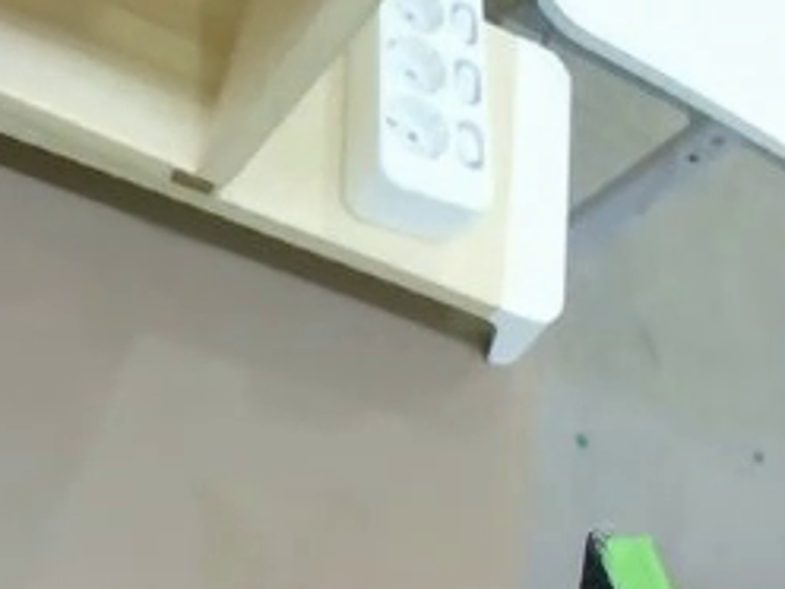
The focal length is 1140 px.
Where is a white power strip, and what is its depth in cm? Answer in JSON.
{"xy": [419, 147], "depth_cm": 57.9}
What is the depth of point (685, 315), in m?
2.043
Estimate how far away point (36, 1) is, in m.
0.550
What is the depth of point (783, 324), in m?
2.155
